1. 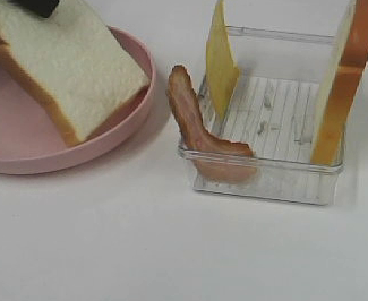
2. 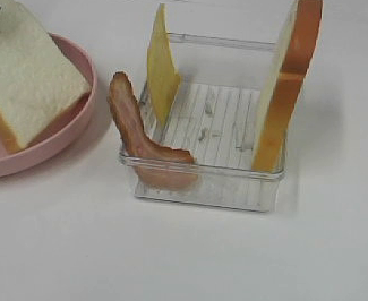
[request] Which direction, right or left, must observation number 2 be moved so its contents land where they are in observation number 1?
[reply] Right.
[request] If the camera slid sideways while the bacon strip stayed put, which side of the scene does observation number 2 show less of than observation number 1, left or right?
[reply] Left.
